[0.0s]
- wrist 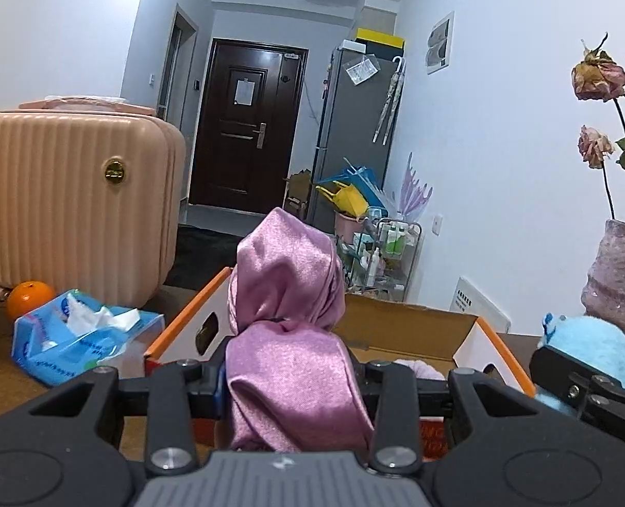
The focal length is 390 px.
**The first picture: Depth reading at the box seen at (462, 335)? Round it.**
47 centimeters

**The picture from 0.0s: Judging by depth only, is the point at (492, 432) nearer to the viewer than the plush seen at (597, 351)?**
yes

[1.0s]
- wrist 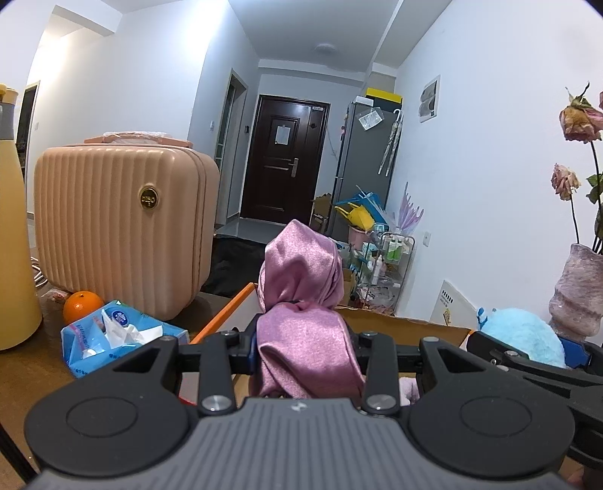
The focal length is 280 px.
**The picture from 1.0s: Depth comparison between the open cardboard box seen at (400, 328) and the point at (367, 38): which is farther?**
the point at (367, 38)

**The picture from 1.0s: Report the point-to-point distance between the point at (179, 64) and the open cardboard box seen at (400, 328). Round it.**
285 centimeters

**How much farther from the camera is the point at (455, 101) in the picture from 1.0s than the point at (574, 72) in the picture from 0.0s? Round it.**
105 centimeters

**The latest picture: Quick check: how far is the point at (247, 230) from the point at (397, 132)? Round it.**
262 centimeters

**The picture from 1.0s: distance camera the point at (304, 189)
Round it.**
447 centimeters

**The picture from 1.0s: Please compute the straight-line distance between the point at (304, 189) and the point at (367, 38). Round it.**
255 centimeters

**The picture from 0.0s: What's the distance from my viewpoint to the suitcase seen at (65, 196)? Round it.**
36 centimeters

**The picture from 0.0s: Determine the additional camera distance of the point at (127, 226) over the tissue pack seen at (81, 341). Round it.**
10 centimeters

